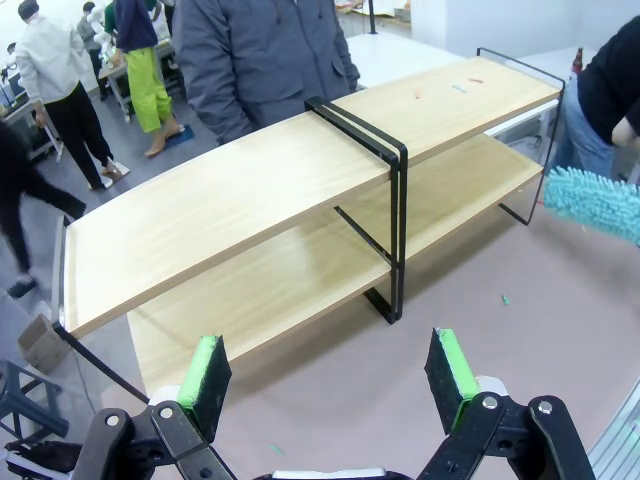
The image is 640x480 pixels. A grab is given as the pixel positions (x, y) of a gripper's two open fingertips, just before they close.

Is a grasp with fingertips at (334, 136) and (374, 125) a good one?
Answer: Yes

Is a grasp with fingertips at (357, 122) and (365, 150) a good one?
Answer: No

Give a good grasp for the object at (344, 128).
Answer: [[342, 152], [387, 126]]

